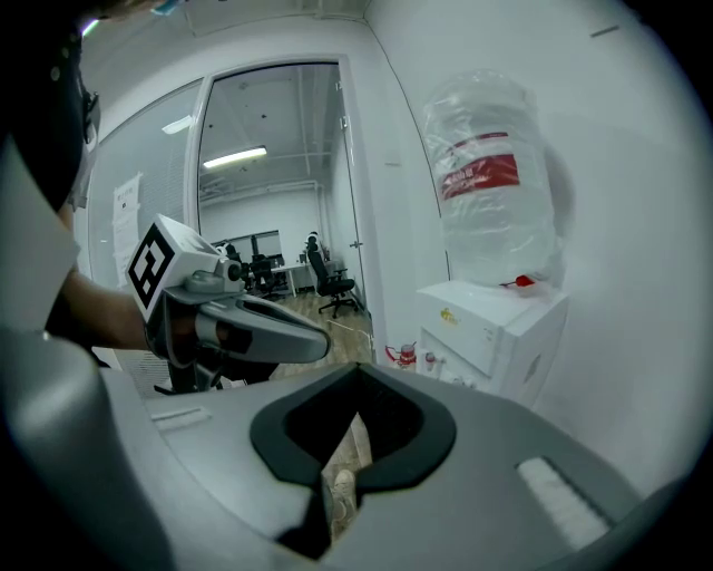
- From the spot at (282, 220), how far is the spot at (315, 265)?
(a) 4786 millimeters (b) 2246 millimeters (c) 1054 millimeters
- (b) 2246 millimeters
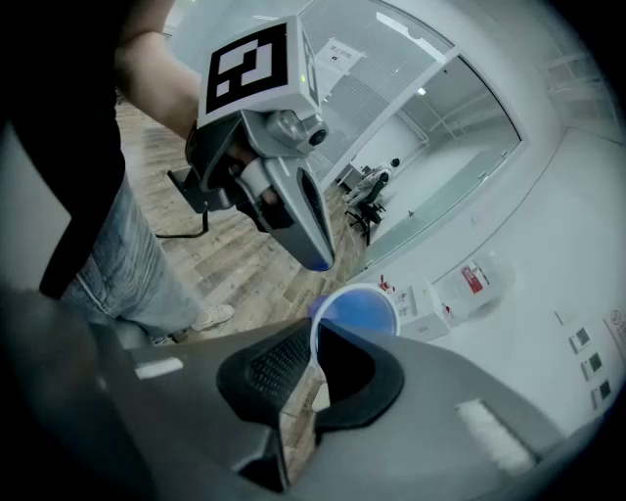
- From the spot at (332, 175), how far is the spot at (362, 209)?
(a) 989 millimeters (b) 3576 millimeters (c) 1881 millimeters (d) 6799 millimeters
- (c) 1881 millimeters
